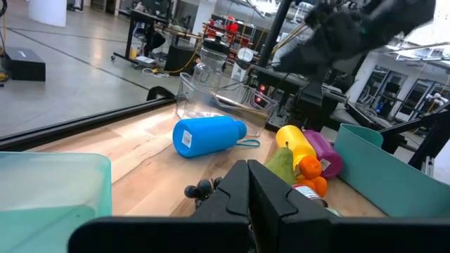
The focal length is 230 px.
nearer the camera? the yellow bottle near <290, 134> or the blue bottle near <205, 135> The blue bottle.
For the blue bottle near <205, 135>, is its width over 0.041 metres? Yes.
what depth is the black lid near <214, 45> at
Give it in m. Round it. ~0.56 metres.
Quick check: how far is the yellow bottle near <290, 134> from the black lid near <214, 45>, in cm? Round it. ~29 centimetres.
